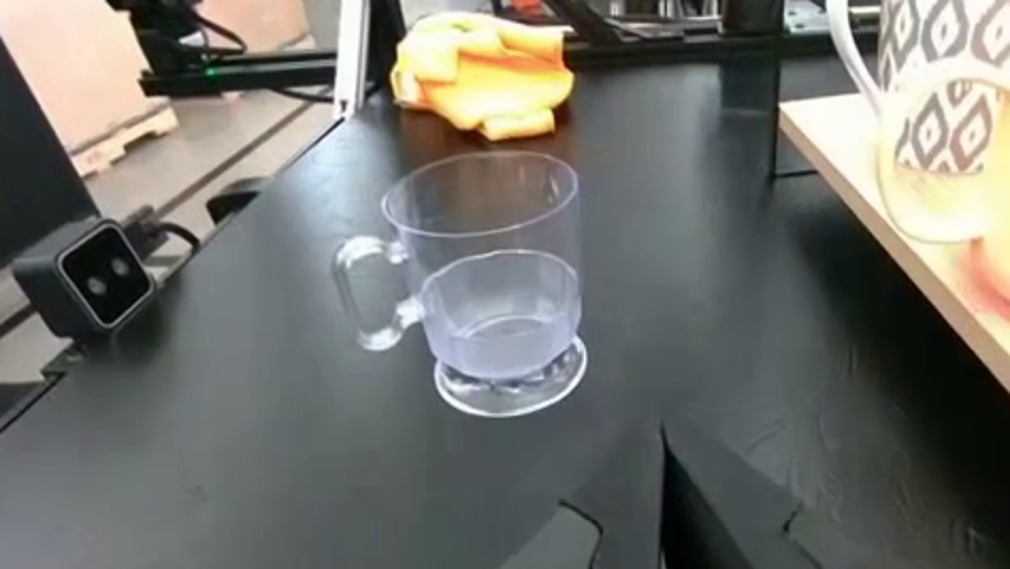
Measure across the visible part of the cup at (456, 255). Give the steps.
Actual span ≈ 10.1 cm
Edge pixels: (452, 159), (465, 410)
Span in the image = sqrt((465 - 452)^2 + (410 - 159)^2) = 251 px
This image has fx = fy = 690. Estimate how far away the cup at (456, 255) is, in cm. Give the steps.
Depth = focal length * actual span / span in the image = 690 * 10.1 / 251 = 27.8 cm
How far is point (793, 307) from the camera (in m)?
0.32
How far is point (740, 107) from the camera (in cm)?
52.9
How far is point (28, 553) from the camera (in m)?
0.23
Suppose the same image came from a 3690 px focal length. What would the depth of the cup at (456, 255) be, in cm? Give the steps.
Depth = focal length * actual span / span in the image = 3690 * 10.1 / 251 = 148.5 cm
